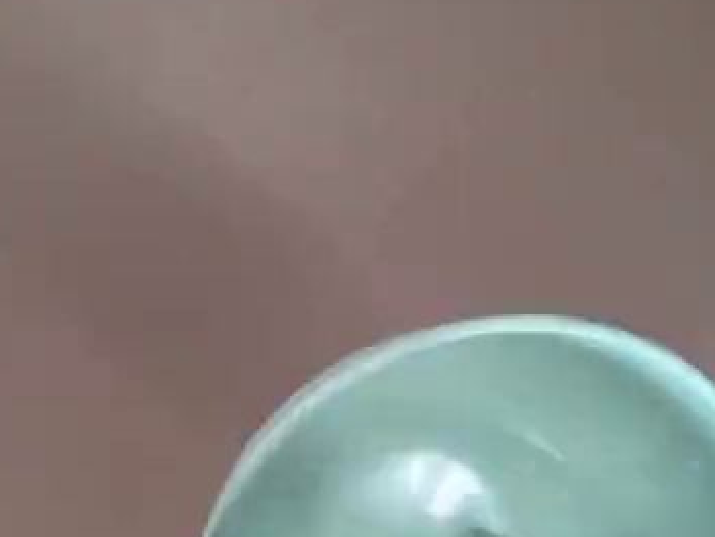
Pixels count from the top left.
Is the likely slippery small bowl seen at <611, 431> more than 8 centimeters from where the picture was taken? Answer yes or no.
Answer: Yes
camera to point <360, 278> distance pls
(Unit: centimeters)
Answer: Maybe 41.9 centimeters.
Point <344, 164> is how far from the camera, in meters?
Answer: The depth is 0.423 meters.
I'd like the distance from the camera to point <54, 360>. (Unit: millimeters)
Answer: Around 433 millimeters.
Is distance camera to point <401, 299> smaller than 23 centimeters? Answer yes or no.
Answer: No
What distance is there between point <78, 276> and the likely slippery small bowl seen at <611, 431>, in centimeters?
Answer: Approximately 33.4 centimeters.
